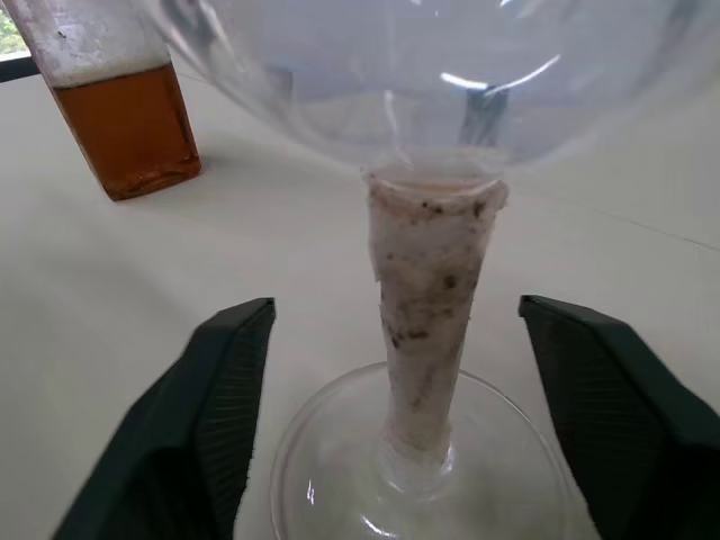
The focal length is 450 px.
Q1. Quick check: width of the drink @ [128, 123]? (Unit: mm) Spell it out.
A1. Fifty-two millimetres.

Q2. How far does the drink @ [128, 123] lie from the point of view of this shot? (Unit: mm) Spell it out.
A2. Two hundred sixteen millimetres.

